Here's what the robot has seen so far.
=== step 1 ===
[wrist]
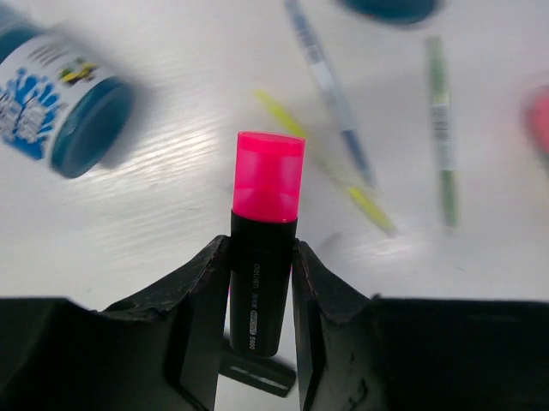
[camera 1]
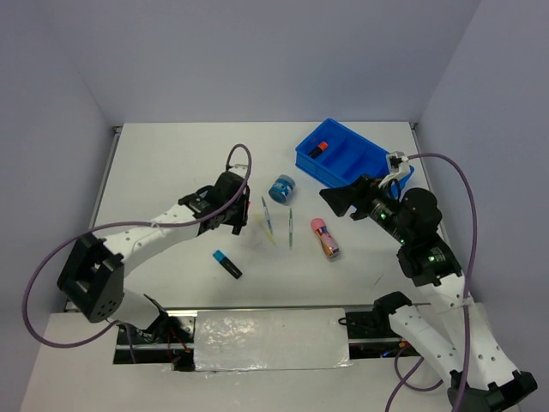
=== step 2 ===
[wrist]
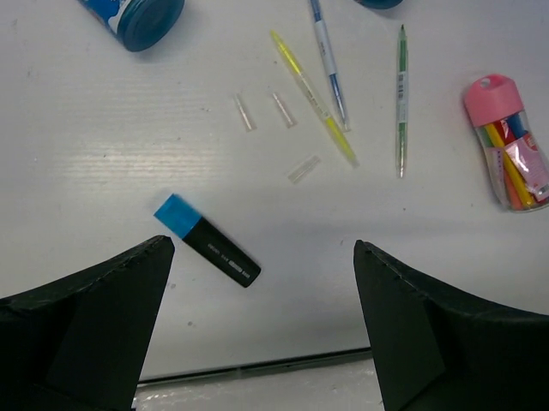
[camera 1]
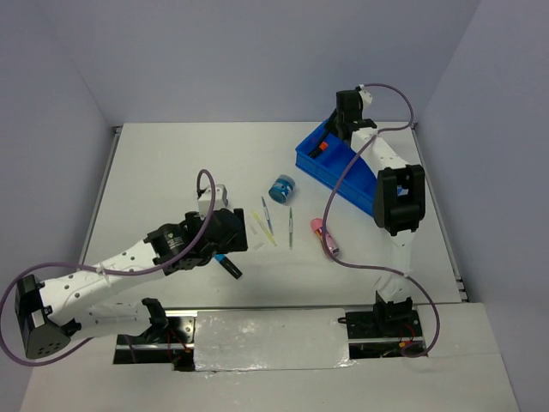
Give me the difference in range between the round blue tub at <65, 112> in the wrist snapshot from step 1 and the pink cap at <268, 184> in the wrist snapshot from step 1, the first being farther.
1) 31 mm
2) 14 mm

1

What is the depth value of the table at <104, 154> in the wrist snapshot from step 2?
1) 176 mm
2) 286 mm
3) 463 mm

2

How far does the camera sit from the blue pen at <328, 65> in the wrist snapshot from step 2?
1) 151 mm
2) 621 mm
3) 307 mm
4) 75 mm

3

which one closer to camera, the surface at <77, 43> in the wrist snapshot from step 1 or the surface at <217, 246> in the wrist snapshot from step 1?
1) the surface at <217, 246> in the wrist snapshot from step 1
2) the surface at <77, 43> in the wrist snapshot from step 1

1

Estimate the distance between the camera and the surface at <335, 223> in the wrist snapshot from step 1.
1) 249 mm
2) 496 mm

1

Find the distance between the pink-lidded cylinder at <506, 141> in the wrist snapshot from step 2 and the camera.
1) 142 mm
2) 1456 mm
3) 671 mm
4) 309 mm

4

